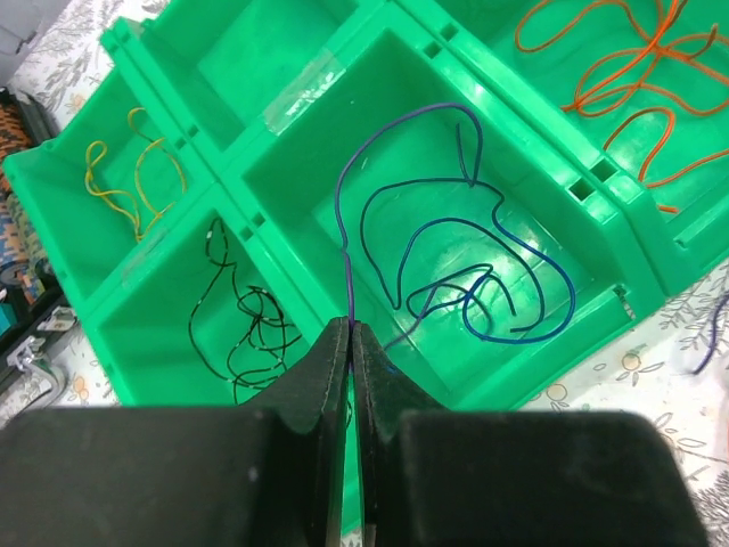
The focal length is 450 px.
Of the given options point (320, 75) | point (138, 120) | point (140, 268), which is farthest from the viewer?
point (138, 120)

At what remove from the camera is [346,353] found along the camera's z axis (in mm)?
112

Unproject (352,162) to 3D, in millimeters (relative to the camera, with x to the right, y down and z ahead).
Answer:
(-2, -68, 264)

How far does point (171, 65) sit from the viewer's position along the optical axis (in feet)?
0.935

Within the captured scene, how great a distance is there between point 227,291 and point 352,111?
0.139 metres

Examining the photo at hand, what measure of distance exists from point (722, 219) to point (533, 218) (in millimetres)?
82

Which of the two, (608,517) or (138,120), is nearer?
(608,517)

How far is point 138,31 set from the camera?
0.280 m

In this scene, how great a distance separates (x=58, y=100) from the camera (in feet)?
1.334

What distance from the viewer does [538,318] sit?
0.240m

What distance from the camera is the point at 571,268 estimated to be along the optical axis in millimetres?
234

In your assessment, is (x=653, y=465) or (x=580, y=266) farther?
(x=580, y=266)

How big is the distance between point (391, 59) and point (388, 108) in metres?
0.033

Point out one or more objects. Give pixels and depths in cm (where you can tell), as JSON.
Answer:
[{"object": "green tray", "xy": [286, 114], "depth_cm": 21.9}, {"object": "blue wires", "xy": [505, 290]}, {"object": "thin purple wire", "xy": [343, 229]}]

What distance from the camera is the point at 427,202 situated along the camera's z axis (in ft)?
0.874

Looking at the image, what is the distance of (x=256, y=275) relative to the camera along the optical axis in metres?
0.296

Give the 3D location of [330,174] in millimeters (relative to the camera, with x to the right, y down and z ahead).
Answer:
(-15, -62, 270)

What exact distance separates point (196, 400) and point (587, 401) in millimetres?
218
